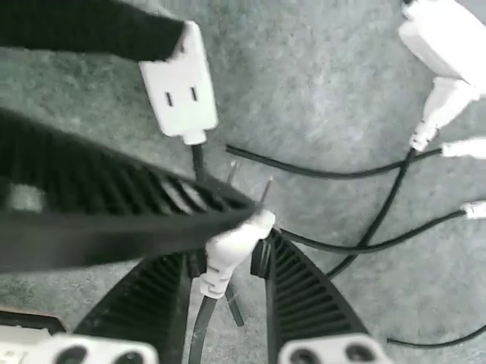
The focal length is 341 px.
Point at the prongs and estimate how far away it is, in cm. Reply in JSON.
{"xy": [266, 189], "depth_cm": 20.4}
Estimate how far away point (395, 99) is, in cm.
19.4
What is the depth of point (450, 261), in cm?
23.6
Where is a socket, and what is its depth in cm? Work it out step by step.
Location: (178, 87)
Edges: (147, 93), (210, 78)
Size in the image = sqrt((210 - 147)**2 + (93 - 78)**2) = 65 px
True size ~ 3.0 cm
Depth = focal length * true size / size in the image = 341 * 3.0 / 65 = 15.7 cm
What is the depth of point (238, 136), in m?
0.19
